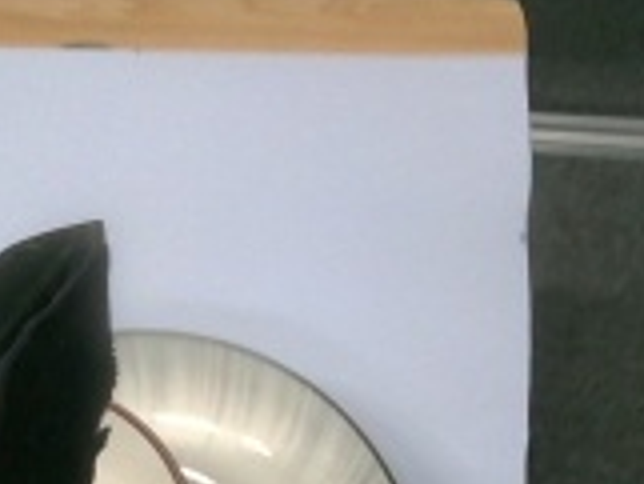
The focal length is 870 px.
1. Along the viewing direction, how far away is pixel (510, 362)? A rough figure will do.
30 cm
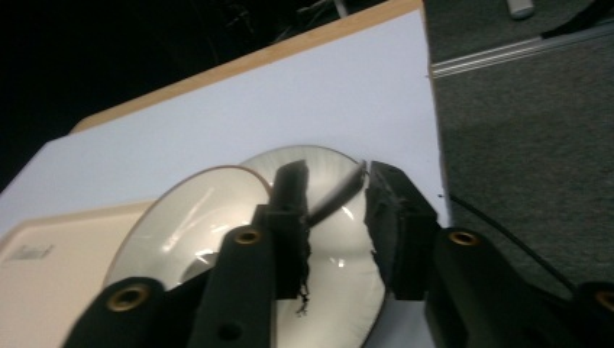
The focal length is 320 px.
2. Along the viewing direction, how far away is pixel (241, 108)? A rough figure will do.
40 cm
